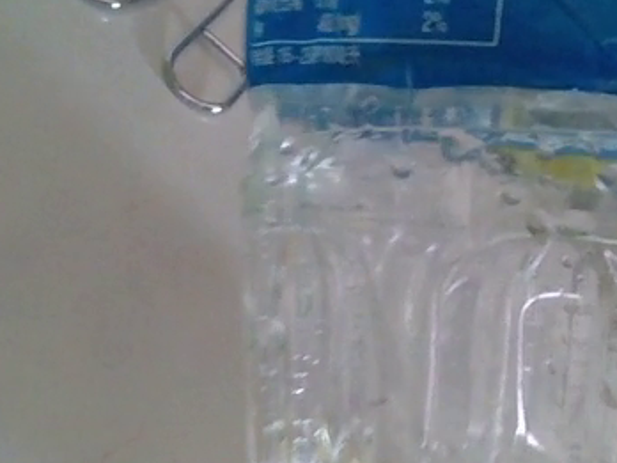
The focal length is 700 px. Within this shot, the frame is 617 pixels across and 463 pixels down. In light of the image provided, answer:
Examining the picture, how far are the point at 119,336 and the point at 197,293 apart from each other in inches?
1.68

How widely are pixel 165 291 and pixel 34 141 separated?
0.08 m

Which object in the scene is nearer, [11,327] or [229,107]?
[11,327]

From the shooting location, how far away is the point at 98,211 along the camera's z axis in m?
0.30

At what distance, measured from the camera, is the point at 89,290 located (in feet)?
0.92

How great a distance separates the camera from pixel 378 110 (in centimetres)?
8.4

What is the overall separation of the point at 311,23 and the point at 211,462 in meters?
0.23

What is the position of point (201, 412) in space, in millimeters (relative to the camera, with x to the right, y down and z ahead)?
(-43, 73, 282)

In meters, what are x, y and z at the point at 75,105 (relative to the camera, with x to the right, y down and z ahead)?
(-0.100, -0.054, 0.319)

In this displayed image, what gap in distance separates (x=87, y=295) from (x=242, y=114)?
143mm

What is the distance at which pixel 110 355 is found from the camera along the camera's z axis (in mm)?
272

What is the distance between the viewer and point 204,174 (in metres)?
0.34

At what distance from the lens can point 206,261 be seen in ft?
1.05

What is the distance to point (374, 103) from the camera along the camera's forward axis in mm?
84

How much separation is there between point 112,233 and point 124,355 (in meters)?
0.05

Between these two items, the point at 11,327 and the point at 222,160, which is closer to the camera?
the point at 11,327

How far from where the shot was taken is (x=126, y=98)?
33.9cm

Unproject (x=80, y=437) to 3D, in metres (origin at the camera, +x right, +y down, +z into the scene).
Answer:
(-0.081, 0.073, 0.250)

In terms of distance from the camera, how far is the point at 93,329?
27.3 cm

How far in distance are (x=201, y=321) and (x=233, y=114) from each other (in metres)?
0.12
